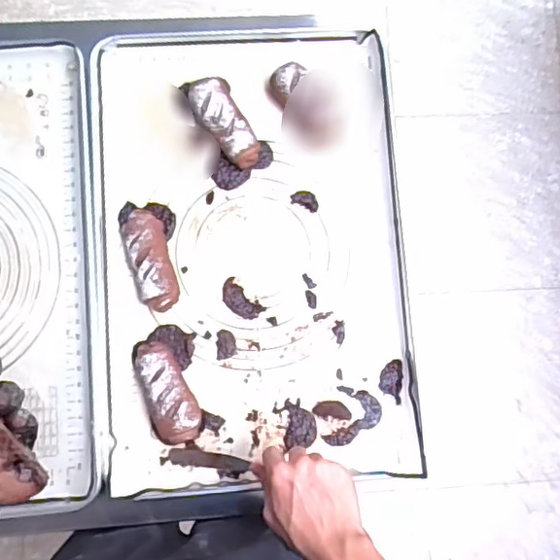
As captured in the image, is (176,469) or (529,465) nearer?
(176,469)

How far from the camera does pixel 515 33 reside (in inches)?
56.86

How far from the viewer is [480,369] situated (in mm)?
1474

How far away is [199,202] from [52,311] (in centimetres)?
23.1

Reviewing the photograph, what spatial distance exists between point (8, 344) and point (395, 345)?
485 millimetres

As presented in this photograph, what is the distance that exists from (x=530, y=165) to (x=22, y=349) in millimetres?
1243

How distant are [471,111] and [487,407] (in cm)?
77.0

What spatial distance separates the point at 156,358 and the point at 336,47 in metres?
0.47

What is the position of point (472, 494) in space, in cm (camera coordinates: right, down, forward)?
(46.7, 52.2, 138.5)

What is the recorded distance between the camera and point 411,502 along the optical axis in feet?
4.57

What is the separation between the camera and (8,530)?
2.154ft

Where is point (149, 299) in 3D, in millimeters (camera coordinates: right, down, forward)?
(-160, 24, 695)

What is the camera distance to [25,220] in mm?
722

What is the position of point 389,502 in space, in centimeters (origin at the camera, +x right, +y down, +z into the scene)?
(26.8, 54.5, 139.7)

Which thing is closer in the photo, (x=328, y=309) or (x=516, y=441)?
(x=328, y=309)

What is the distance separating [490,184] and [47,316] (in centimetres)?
116.2

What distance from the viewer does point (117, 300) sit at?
0.71m

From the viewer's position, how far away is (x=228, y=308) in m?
0.73

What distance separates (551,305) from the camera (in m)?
1.42

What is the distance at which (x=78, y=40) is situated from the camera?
0.72 meters
